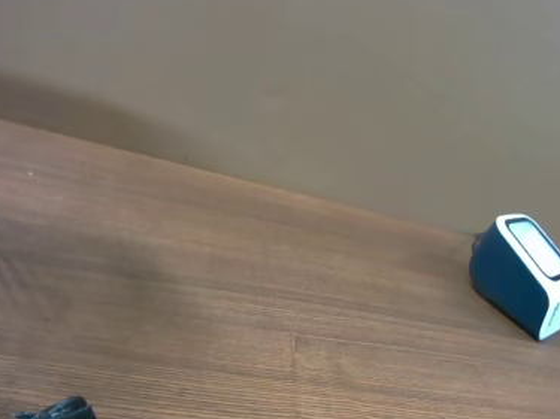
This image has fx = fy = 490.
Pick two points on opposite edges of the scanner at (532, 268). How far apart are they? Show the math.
Actual span ≈ 9.6 cm
Opposite edges: (495, 306), (555, 246)
Apparent span = √((555 − 495)² + (306 − 246)²) = 85 px
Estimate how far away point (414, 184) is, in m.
0.65
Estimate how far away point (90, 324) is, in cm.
32.3
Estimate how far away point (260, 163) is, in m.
0.60
